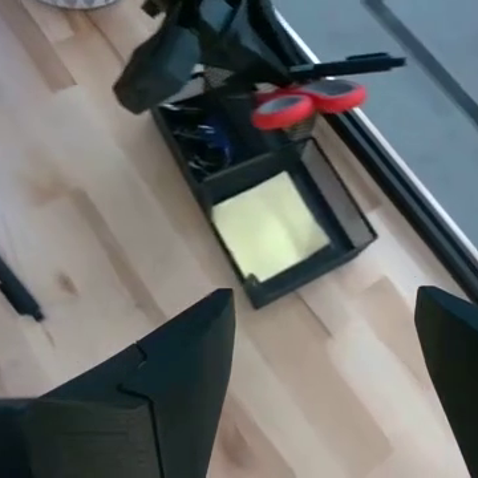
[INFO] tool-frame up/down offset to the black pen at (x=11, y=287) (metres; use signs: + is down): 0.09
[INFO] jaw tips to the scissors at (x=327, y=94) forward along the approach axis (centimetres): 20
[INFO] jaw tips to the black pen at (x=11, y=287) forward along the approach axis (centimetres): 19
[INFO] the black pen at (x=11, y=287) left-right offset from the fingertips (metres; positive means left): 0.22
